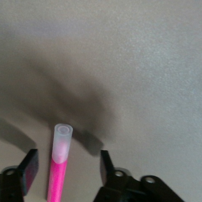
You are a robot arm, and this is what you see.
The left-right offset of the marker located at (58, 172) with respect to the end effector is 10 millimeters to the left.
